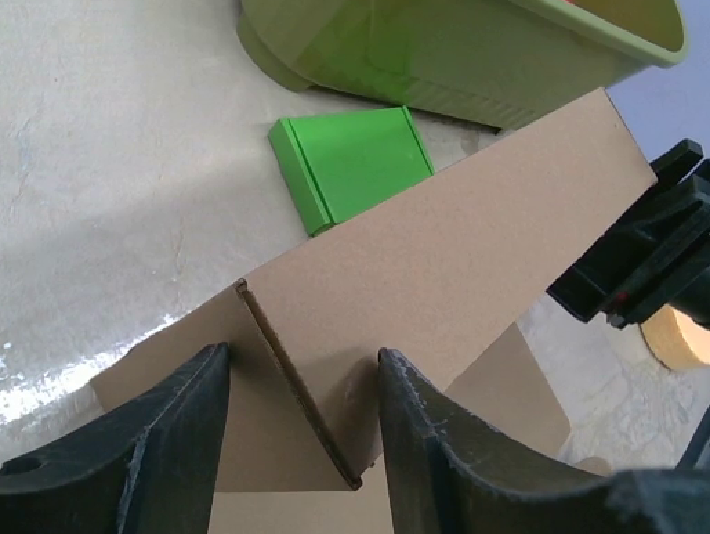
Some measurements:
(1) Estimate depth: the cardboard at (x=431, y=271). Use millimetres. Just the number.
Solution: 173
(2) Estimate the straight-line distance from the gripper tips to the small green box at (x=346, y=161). Use millimetres. Just the number.
Solution: 261
(3) So is the cardboard at (x=431, y=271) left of the fingers, or right of them?
Solution: right
